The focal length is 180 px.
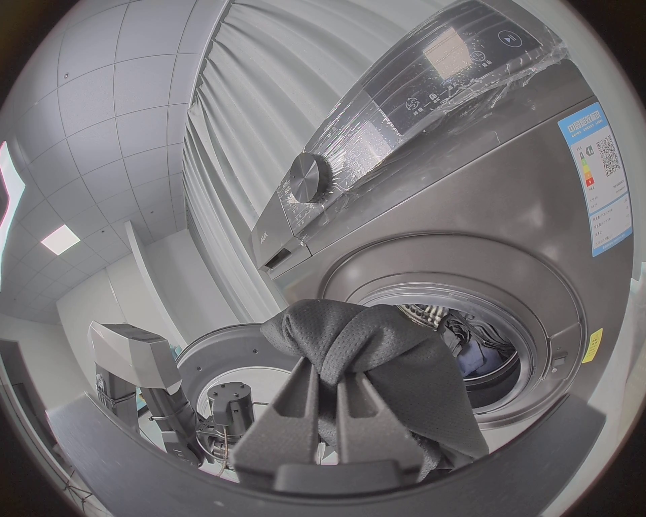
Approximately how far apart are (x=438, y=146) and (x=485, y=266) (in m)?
0.11

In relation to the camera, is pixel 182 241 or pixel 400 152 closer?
pixel 400 152

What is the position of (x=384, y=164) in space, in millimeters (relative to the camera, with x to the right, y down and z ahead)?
(53, -81, 137)

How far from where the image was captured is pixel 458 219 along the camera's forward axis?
0.406 feet

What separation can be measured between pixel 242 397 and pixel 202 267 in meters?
4.19

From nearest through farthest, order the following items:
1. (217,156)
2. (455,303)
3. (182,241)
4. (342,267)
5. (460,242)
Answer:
1. (460,242)
2. (455,303)
3. (342,267)
4. (217,156)
5. (182,241)

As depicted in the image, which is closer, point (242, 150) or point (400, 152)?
point (400, 152)

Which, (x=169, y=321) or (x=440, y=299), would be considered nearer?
(x=440, y=299)

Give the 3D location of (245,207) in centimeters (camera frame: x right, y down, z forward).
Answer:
(-59.7, -38.3, 123.6)

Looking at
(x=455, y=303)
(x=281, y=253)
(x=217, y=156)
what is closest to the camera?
(x=455, y=303)

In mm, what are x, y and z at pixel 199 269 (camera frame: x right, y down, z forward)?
(-2770, 259, 3382)

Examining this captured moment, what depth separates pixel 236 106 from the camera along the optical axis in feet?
2.92

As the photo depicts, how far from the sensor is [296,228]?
9.88 inches

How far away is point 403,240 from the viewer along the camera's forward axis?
0.564 feet

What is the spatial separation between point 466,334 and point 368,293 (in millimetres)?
317

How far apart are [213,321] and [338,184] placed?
4.08 metres

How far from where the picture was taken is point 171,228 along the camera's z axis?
314.0cm

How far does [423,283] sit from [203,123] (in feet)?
7.03

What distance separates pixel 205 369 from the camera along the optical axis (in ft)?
0.90

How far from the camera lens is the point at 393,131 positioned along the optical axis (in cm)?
11.8

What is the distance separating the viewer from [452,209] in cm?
12.3

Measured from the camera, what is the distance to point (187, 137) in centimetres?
146.8

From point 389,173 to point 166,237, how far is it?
4796 millimetres
